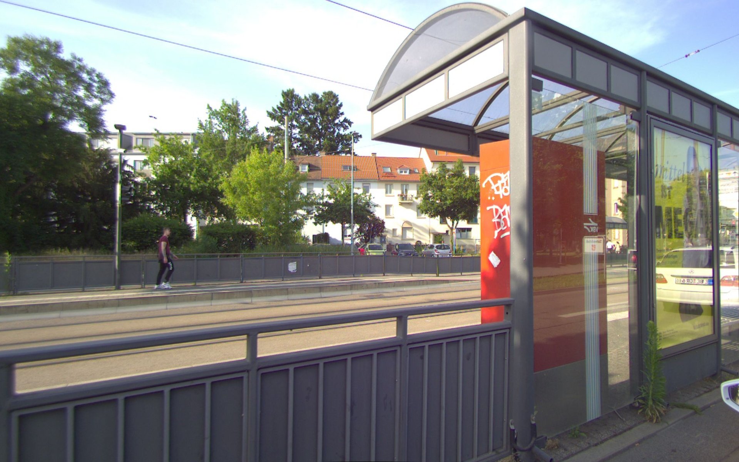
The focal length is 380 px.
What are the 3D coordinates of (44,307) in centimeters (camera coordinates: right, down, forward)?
(-696, 151, 804)

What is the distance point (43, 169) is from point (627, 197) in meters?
25.4

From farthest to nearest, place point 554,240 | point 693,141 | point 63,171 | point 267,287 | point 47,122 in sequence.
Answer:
1. point 63,171
2. point 47,122
3. point 267,287
4. point 693,141
5. point 554,240

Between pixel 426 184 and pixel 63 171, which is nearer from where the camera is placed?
pixel 63 171

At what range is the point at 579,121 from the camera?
2.58m

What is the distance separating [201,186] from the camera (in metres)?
27.8

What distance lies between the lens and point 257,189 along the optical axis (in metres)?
25.7

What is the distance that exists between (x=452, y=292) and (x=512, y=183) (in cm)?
957

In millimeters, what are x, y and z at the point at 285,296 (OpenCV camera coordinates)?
(-2446, 1695, 10615)

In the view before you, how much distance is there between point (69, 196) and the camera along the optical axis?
22409mm

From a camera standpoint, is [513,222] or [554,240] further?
[554,240]

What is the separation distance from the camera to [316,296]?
35.2 ft

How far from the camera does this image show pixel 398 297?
10.6m

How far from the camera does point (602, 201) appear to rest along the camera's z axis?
2.91 m

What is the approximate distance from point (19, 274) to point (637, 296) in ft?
43.6

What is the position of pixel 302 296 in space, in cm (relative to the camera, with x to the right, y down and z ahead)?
(-199, 172, 1078)

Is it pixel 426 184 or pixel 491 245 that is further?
pixel 426 184

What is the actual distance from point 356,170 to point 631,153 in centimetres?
5241

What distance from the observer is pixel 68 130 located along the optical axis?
1853cm

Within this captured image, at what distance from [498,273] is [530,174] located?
699 millimetres

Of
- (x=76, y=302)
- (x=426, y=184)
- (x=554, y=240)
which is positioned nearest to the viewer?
(x=554, y=240)

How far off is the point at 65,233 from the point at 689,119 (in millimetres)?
27129

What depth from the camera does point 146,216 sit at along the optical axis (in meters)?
22.2
